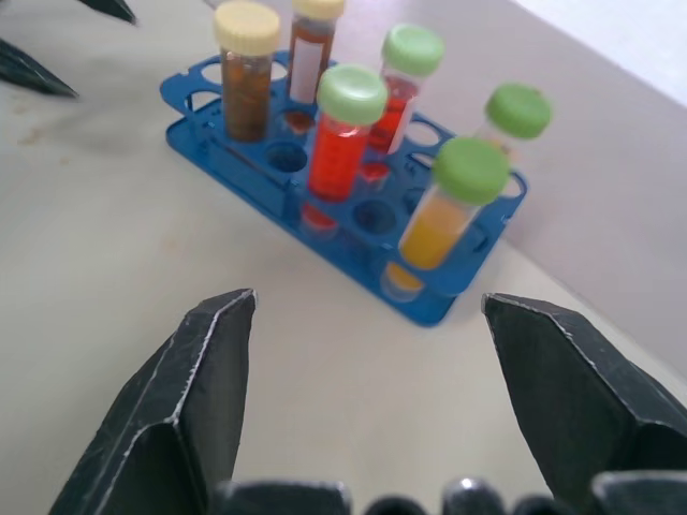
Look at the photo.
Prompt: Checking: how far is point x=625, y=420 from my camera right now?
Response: about 0.059 m

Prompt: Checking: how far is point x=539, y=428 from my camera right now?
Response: about 0.078 m

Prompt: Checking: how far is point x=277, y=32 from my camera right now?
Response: about 0.234 m

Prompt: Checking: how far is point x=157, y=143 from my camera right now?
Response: about 0.316 m

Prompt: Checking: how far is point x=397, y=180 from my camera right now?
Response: about 0.291 m

